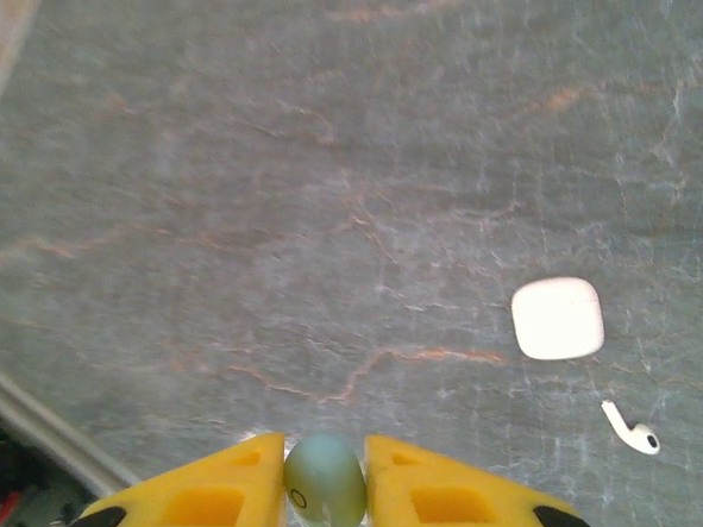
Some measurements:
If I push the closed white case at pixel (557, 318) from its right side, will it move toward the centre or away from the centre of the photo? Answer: toward the centre
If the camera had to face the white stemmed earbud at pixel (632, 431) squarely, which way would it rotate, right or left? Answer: right
